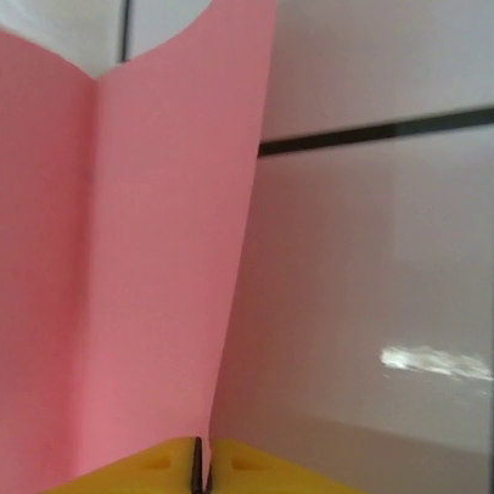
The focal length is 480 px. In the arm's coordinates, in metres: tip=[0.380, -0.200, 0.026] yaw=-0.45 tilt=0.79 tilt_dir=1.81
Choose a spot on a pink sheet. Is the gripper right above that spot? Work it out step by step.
Pink sheet: at (26, 224)
Spot straight below the gripper: (252, 441)
Gap right in the picture ~ -0.069 m
Gap up in the picture ~ 0.058 m
Picture right, in the arm's axes = (cos(yaw), sin(yaw)) = (cos(-0.45), sin(-0.45)) = (0.900, -0.435)
Picture up, in the arm's axes = (-sin(yaw), cos(yaw)) = (0.435, 0.900)
Move = gap right * picture right + gap up * picture up = -0.069 * (0.900, -0.435) + 0.058 * (0.435, 0.900) = (-0.037, 0.082) m
Goal = tip + move = (0.380, -0.200) + (-0.037, 0.082) = (0.343, -0.118) m
Length of the move = sqrt((-0.037)**2 + 0.082**2) = 0.090 m
Lined up (within 0.02 m)? 0.090 >= 0.02, so no
